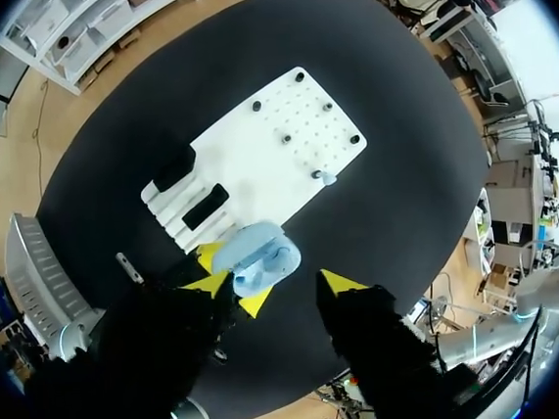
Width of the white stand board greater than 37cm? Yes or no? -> No
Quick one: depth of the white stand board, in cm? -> 26.0cm
